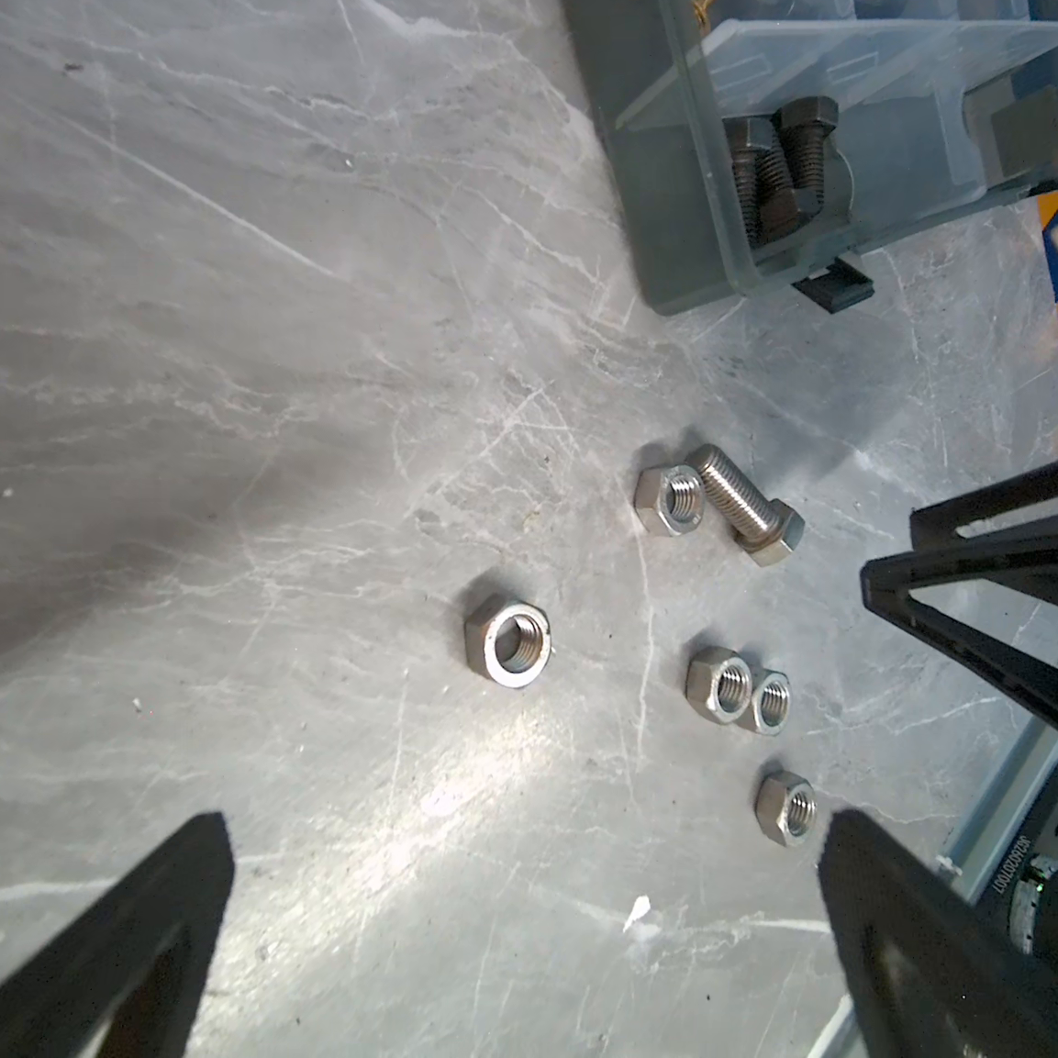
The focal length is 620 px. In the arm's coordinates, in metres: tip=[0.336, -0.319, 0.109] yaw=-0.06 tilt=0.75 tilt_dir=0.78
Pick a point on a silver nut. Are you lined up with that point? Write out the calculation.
Silver nut: at (506, 628)
Going straight down, the gripper lands at: (361, 713)
Error right in the picture ≈ 0.044 m
Error up in the picture ≈ 0.019 m
Picture right, in the arm's axes = (cos(yaw), sin(yaw)) = (cos(-0.06), sin(-0.06)) = (0.998, -0.060)
Picture up, in the arm's axes = (-sin(yaw), cos(yaw)) = (0.060, 0.998)
Move = error right * picture right + error up * picture up = 0.044 * (0.998, -0.060) + 0.019 * (0.060, 0.998) = (0.045, 0.016) m
New position = tip + move = (0.336, -0.319) + (0.045, 0.016) = (0.381, -0.303) m
Length of the move = sqrt(0.045^2 + 0.016^2) = 0.048 m
Lined up (within 0.02 m)? 0.048 >= 0.02, so no
